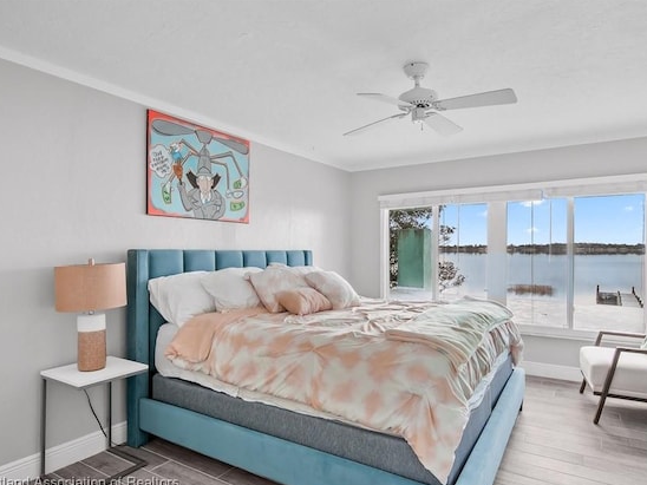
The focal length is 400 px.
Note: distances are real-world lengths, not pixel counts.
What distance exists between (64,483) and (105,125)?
2.35 metres

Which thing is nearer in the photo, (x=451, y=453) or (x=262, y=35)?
(x=451, y=453)

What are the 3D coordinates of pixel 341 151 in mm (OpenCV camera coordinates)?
(230, -1107, 4923)

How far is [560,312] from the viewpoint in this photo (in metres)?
4.38

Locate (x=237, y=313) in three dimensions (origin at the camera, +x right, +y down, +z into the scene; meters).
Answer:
(-0.62, 0.52, 3.00)

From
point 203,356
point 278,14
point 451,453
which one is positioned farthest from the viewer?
point 203,356

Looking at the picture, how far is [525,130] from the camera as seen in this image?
3937 mm

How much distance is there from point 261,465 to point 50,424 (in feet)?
4.75

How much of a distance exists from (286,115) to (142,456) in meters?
2.86

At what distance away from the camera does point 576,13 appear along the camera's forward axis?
1992 millimetres

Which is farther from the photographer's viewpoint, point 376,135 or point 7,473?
point 376,135

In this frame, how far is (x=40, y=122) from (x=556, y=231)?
481 cm

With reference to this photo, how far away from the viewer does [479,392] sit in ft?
7.07

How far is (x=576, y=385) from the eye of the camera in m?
4.04

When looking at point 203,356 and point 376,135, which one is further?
point 376,135

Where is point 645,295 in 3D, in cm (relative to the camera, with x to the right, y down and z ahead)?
(325, 54, 392)

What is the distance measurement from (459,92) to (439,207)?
2365 mm

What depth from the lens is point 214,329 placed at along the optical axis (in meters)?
2.74

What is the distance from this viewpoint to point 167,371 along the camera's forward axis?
2.92 metres

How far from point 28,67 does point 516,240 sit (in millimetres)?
4721

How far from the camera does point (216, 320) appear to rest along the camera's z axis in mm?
2817

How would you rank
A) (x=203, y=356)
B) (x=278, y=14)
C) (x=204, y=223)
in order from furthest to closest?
(x=204, y=223)
(x=203, y=356)
(x=278, y=14)

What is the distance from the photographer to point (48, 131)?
8.88 feet
